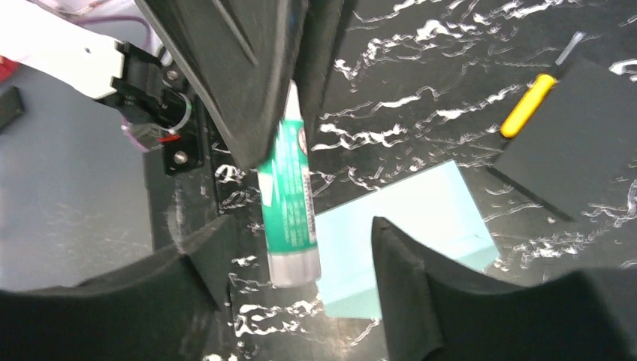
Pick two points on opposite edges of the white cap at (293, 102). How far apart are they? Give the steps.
Actual size ~ 1.3 cm
Opposite edges: (293, 80), (293, 119)
Size in pixels = 119 - 80 = 39 px
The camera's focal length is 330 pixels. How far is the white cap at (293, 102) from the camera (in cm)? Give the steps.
Distance = focal length * actual size / size in pixels = 330 * 1.3 / 39 = 11.0 cm
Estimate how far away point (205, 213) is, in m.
0.49
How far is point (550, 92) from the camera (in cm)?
36.8
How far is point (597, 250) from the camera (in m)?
0.35
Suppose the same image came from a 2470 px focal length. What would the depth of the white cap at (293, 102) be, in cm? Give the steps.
Distance = focal length * actual size / size in pixels = 2470 * 1.3 / 39 = 82.3 cm
